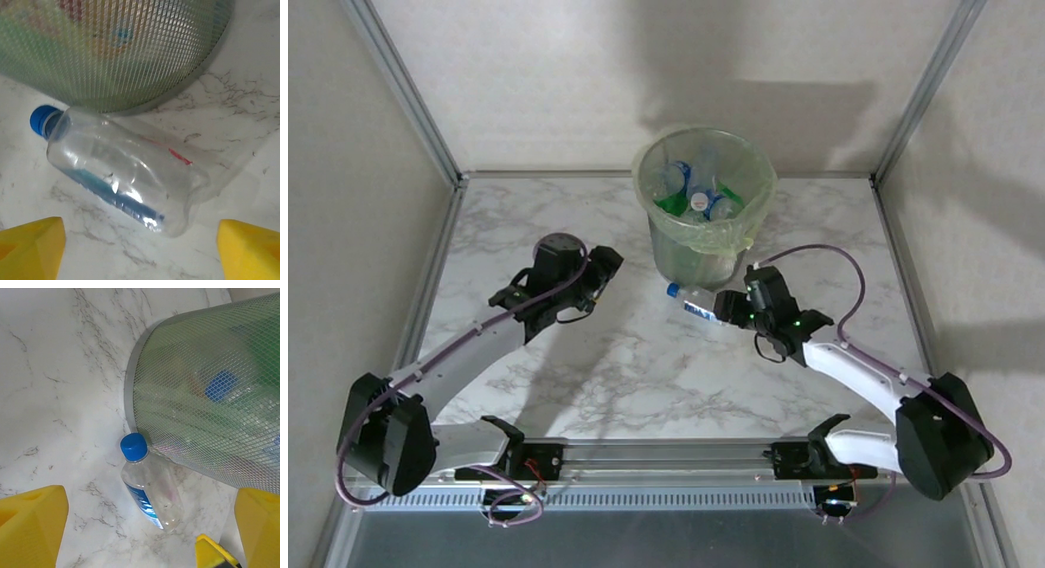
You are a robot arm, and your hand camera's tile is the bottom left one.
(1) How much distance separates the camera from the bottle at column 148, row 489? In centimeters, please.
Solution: 27.8 cm.
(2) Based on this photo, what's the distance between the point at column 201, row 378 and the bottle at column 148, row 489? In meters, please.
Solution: 0.145 m.
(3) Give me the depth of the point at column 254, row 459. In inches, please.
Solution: 7.5 in.
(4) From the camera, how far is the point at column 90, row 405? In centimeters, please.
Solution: 25.6 cm.
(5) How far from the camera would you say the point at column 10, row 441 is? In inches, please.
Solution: 8.0 in.
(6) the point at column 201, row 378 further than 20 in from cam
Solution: No.
